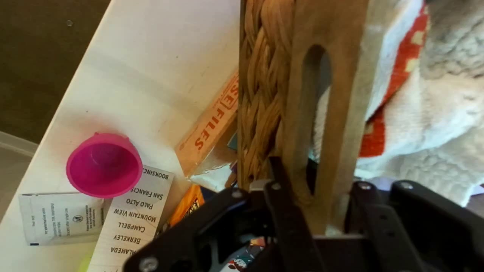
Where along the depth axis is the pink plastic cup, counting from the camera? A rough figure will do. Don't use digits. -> twenty-seven centimetres
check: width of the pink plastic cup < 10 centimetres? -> yep
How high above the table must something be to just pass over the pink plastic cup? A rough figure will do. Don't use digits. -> three centimetres
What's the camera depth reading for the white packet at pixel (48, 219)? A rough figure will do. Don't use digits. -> twenty-eight centimetres
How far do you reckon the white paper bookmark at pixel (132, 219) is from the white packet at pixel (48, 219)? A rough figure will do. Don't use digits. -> eight centimetres
